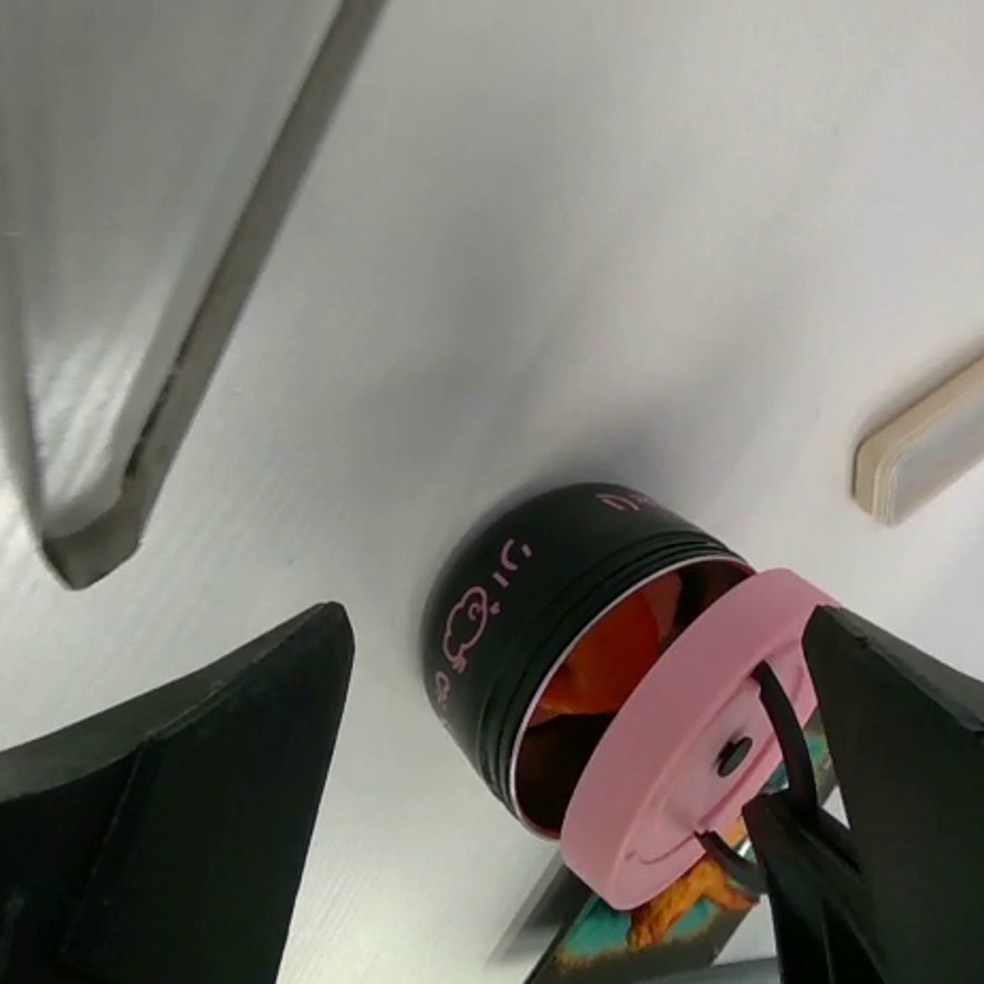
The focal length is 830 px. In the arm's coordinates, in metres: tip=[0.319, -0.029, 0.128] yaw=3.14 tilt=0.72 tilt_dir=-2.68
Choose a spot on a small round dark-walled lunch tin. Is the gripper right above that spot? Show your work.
Small round dark-walled lunch tin: at (517, 628)
Where the gripper would land: (315, 394)
Gap right in the picture ≈ 0.032 m
Gap up in the picture ≈ -0.069 m
Picture right, in the arm's axes = (cos(yaw), sin(yaw)) = (cos(3.14), sin(3.14)) = (-1.000, 0.002)
Picture up, in the arm's axes = (-sin(yaw), cos(yaw)) = (-0.002, -1.000)
Move = gap right * picture right + gap up * picture up = 0.032 * (-1.000, 0.002) + (-0.069) * (-0.002, -1.000) = (-0.032, 0.069) m
New position = tip + move = (0.319, -0.029) + (-0.032, 0.069) = (0.287, 0.040) m
Distance to move = sqrt((-0.032)^2 + 0.069^2) = 0.076 m
Lined up (within 0.02 m)? 0.076 >= 0.02, so no
